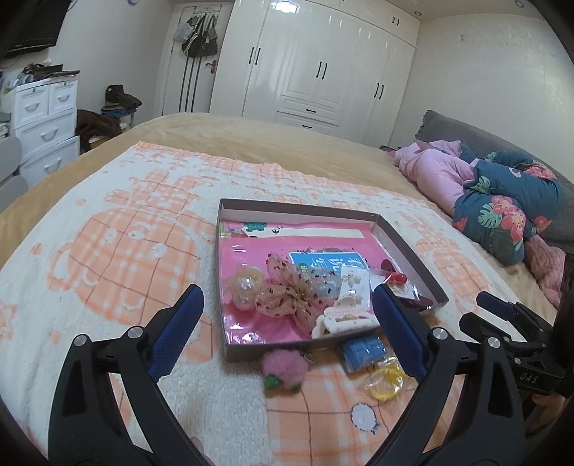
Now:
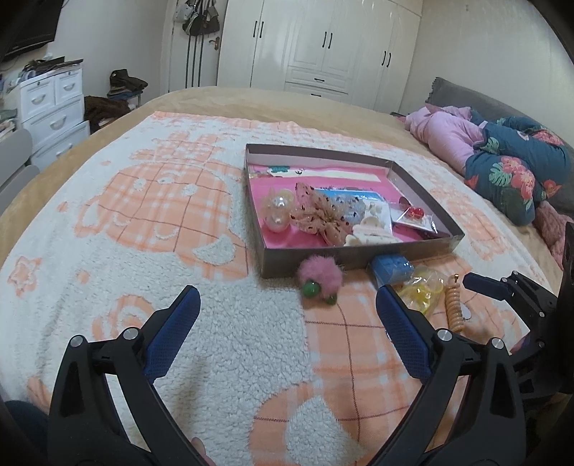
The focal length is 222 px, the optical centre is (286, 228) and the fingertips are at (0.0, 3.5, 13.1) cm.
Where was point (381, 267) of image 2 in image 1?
[352, 353]
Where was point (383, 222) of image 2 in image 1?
[360, 297]
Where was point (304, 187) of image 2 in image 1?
[276, 260]
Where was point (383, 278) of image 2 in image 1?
[352, 364]
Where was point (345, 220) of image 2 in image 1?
[318, 298]
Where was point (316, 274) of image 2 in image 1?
[279, 372]
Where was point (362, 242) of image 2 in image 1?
[332, 332]
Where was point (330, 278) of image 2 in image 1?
[292, 375]
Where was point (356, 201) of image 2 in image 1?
[333, 275]
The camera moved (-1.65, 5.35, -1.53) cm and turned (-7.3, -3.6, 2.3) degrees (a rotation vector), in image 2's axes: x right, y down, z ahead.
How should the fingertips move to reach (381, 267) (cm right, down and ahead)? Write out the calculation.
Same point in image 1: (352, 353)
Lens distortion: too large to triangulate
Depth by eye ≈ 20.1 cm
Right of the camera ≈ 9.3 cm
Down from the camera ≈ 3.8 cm
Offset = (right, down, depth) - fingertips = (9.3, 3.8, 20.1) - (0.0, 3.5, 13.1) = (9.3, 0.3, 7.0) cm
If I closed now, would that point be between the fingertips? no
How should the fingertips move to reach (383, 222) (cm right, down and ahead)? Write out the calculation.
Same point in image 1: (360, 297)
Lens distortion: too large to triangulate
Depth by eye ≈ 27.1 cm
Right of the camera ≈ 12.7 cm
Down from the camera ≈ -0.8 cm
Offset = (right, down, depth) - fingertips = (12.7, -0.8, 27.1) - (0.0, 3.5, 13.1) = (12.7, -4.3, 14.0) cm
If I closed now, would that point be between the fingertips? no
